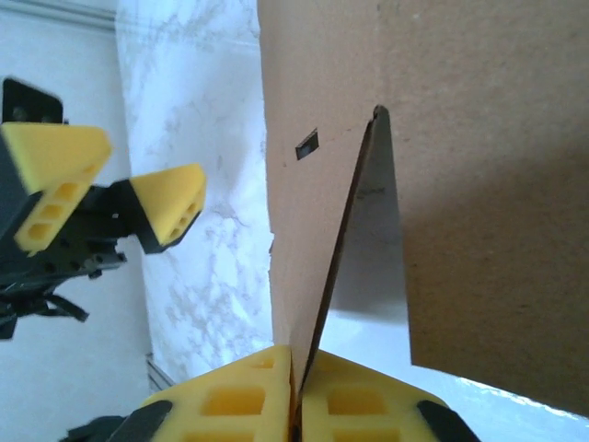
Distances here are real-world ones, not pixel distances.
line length the spot at pixel 394,333 to the spot at pixel 263,157: 15.4 cm
distance camera to the spot at pixel 123,221: 27.7 cm
farther from lens, the spot at pixel 17,233 or the spot at pixel 256,208: the spot at pixel 256,208
sensor-to-spot at pixel 121,200 distance: 27.7 cm
the spot at pixel 263,157 camera distance: 26.5 cm
3D distance between the spot at pixel 121,200 and the spot at pixel 256,208: 10.4 cm
